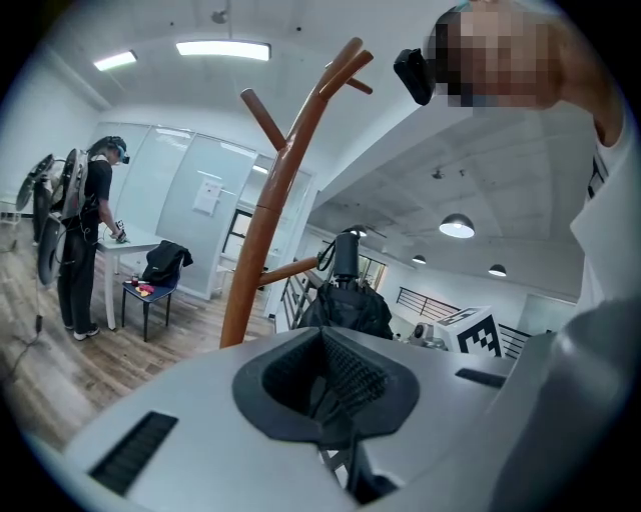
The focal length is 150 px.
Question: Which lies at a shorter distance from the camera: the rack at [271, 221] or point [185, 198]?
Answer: the rack at [271, 221]

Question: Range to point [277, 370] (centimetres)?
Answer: 6.5cm

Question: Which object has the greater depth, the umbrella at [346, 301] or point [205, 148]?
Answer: point [205, 148]

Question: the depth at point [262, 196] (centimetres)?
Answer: 17.1cm

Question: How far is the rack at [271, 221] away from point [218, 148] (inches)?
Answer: 108.7in

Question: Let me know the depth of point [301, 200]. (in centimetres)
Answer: 231.1cm

